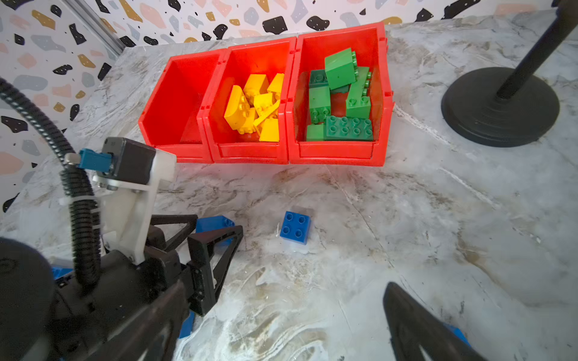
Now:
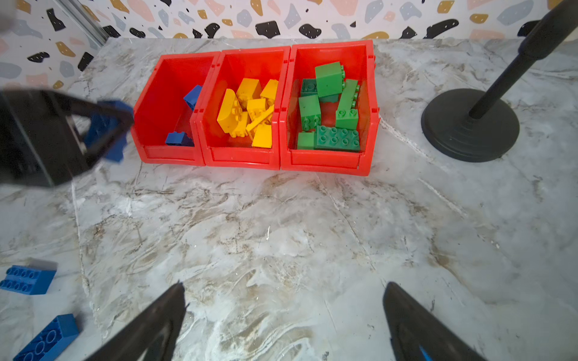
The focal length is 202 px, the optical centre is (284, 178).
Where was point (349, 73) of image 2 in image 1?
[361, 61]
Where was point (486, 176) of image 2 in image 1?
[521, 162]
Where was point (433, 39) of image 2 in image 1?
[451, 19]
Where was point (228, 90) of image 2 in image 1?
[234, 87]
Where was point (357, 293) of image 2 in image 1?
[374, 293]
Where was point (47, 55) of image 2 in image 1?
[70, 67]
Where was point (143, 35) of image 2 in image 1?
[155, 42]
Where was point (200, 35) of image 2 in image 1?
[209, 38]
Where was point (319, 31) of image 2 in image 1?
[327, 22]
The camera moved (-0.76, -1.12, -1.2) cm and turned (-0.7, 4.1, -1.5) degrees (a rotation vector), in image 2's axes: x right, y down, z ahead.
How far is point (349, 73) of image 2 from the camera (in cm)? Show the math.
In image 1: (361, 61)
Lens distortion: small, but non-square pixels can throw off triangulation
Depth by eye ≈ 32.7 cm
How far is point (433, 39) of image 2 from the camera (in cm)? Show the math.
In image 1: (451, 19)
Lens distortion: small, but non-square pixels can throw off triangulation
Depth by eye ≈ 37.7 cm
